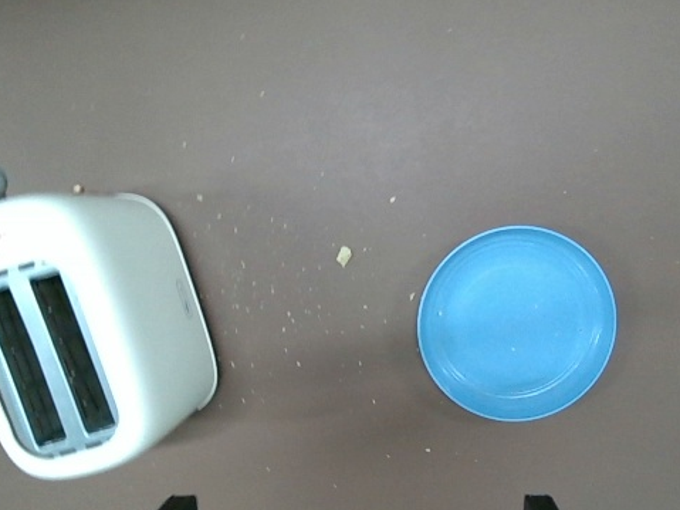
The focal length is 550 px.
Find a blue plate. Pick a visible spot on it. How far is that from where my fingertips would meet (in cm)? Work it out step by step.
Where the fingertips would meet: at (363, 506), depth ≈ 16.4 cm
Blue plate: at (517, 310), depth ≈ 56.3 cm
Forward = object depth - fingertip depth = 56.3 - 16.4 = 39.9 cm
Right of the fingertips ≈ 13.3 cm
Down from the fingertips ≈ -5.0 cm
Total distance = √(forward² + right² + down²) = √(39.9² + 13.3² + (-5.0)²) = 42.4 cm
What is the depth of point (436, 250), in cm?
56.2
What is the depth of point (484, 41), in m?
0.532
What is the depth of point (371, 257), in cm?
56.4
